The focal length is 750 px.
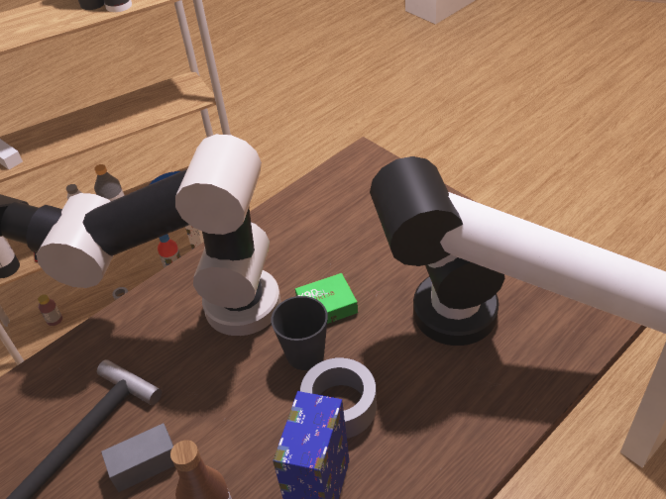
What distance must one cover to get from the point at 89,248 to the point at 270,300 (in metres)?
0.299

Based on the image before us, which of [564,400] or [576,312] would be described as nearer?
[564,400]

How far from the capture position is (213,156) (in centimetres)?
105.3

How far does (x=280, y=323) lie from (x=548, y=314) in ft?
1.443

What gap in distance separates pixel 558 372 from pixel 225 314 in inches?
21.13

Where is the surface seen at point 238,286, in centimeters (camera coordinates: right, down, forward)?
(-14.5, 5.7, 116.4)

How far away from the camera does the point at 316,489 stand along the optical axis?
36.72 inches

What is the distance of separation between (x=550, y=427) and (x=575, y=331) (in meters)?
0.186

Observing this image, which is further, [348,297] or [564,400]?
[348,297]

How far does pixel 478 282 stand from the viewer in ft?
3.630

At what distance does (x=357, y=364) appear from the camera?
1130 millimetres

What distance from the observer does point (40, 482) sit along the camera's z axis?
1071 mm

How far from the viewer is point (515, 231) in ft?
3.316

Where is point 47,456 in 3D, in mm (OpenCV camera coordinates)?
(-407, 296, 1092)

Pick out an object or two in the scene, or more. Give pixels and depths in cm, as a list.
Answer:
- block (139,457): 105.5 cm
- box (332,296): 125.0 cm

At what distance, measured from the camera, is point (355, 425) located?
1082mm

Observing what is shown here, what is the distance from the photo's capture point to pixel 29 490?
3.480ft

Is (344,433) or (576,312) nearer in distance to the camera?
(344,433)
